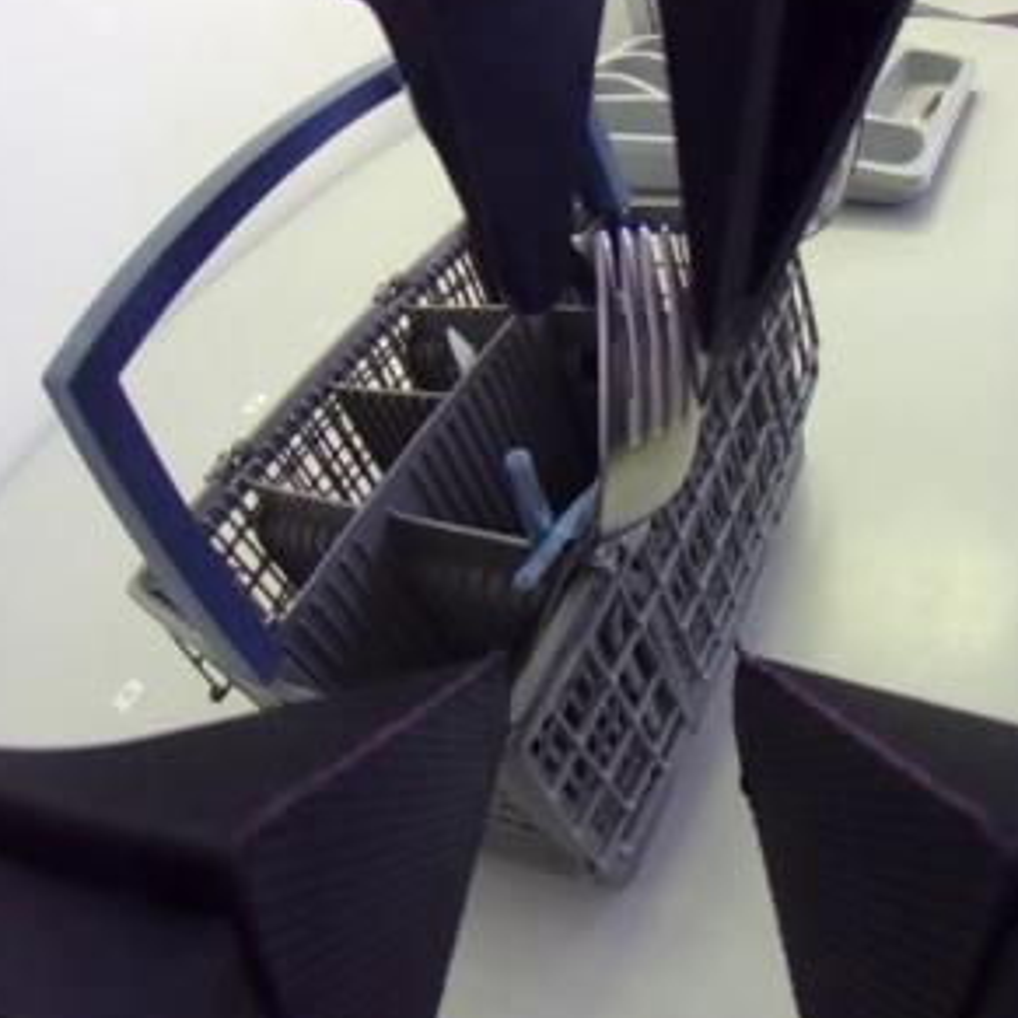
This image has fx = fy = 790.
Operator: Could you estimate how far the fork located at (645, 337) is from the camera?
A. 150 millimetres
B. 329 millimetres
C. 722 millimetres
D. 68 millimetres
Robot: A. 150 millimetres
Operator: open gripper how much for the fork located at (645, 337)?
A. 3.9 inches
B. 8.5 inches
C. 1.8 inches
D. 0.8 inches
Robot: D. 0.8 inches
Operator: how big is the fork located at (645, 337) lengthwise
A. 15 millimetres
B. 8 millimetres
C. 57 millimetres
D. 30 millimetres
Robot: C. 57 millimetres
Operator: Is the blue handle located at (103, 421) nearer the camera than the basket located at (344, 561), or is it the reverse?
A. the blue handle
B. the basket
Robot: A. the blue handle
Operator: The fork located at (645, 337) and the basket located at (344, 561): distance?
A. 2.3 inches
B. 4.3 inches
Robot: B. 4.3 inches
